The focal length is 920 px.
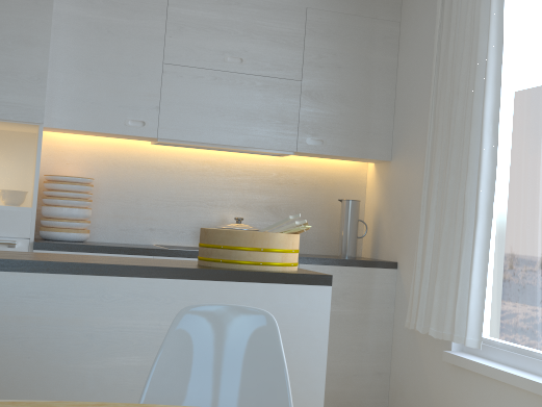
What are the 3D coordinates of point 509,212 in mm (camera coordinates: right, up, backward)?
(1135, -45, -4306)

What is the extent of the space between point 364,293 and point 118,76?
5.99 ft

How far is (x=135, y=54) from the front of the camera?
5.13 metres

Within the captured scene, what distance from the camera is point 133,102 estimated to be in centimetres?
513

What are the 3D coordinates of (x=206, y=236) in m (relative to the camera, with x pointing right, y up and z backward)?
(-0.23, -0.12, -3.42)

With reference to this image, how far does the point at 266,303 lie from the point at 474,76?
1.78m

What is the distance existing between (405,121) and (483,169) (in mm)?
1177

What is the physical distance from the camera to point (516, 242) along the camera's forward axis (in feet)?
13.9

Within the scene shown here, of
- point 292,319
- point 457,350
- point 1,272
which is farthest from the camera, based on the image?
point 457,350

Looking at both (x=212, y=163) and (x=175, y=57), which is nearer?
(x=175, y=57)

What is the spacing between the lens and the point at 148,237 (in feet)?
18.2

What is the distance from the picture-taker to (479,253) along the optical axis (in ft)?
13.9

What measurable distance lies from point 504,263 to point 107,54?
2399 millimetres

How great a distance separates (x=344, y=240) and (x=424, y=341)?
3.16ft

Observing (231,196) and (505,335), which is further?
(231,196)

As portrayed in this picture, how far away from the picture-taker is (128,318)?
3.13m

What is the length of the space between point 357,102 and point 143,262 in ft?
8.12

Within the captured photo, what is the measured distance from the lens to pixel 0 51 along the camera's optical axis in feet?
15.6

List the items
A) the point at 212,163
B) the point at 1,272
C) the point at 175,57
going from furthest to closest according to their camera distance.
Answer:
the point at 212,163 → the point at 175,57 → the point at 1,272

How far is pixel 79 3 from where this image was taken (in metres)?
5.06

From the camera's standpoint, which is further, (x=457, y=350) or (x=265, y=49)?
(x=265, y=49)

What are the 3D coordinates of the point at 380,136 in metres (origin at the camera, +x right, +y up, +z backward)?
(0.66, 0.40, -5.51)

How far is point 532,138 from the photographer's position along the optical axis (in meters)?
4.15
